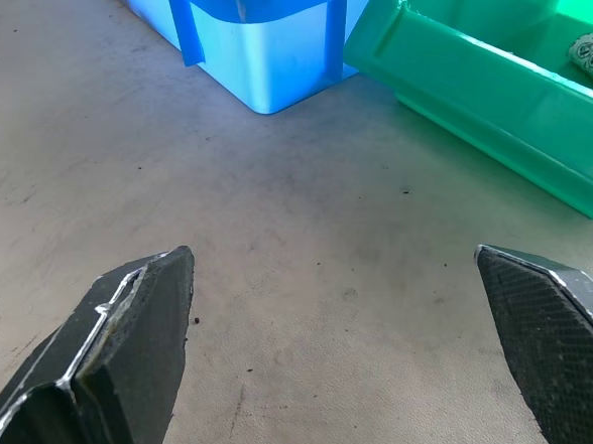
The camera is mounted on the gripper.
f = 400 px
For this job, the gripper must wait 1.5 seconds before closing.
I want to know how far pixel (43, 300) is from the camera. 0.142 m.
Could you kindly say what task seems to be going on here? The gripper may be picking up or sorting items using the bins, though it isn't holding anything in view.
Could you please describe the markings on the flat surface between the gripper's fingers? The surface has small dark specks and faint scuff marks scattered across it.
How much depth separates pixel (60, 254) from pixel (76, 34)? 0.100 m.
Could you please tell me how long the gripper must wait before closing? 1.5 seconds
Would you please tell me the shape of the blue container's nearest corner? The nearest corner of the blue container is rounded.
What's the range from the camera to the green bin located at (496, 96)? 0.153 m.
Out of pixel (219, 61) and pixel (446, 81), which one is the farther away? Pixel (219, 61).
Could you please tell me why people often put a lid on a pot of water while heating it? A lid keeps the heat in, so the water boils sooner.
